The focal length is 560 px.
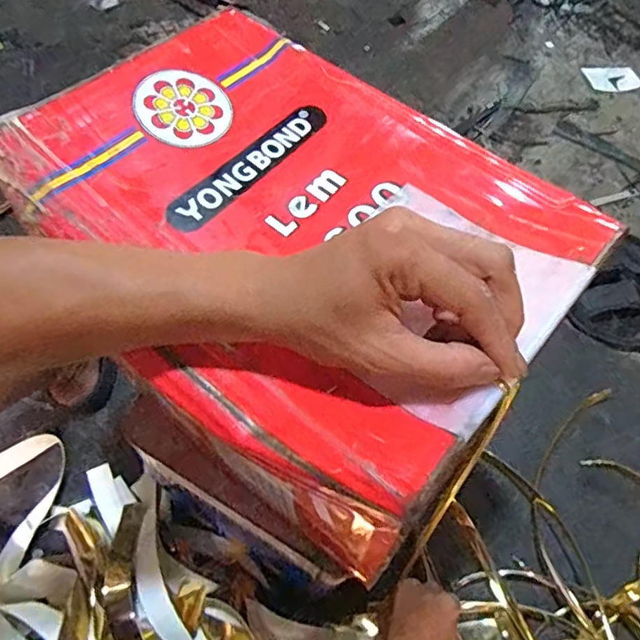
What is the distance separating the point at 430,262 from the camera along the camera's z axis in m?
0.247

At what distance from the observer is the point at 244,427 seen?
296mm

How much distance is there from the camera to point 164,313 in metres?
0.277

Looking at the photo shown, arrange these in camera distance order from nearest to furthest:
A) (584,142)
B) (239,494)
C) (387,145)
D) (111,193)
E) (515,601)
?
1. (111,193)
2. (387,145)
3. (239,494)
4. (515,601)
5. (584,142)

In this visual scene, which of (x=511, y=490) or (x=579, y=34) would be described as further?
(x=579, y=34)

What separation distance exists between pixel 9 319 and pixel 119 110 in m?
0.180

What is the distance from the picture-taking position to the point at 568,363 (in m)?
0.798

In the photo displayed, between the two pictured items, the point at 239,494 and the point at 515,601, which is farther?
the point at 515,601

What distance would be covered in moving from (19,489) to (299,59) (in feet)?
1.936

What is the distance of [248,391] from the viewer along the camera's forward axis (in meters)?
0.307

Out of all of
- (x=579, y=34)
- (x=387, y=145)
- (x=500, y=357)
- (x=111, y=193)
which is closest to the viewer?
(x=500, y=357)

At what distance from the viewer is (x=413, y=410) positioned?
280 mm

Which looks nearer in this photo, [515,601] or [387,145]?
[387,145]

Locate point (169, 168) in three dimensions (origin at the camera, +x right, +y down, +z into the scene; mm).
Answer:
(-100, -101, 373)

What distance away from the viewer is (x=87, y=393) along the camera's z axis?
713 millimetres

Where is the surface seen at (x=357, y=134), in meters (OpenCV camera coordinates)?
(0.027, -0.133, 0.395)

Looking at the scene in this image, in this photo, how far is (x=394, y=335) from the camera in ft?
0.858

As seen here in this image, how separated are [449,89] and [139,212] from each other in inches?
37.87

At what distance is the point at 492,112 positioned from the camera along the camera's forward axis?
44.01 inches

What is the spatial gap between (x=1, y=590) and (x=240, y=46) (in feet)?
1.949

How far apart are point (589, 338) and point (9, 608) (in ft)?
2.623

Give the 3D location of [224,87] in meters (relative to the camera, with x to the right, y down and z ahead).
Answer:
(-0.071, -0.173, 0.413)

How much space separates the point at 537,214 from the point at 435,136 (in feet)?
0.304
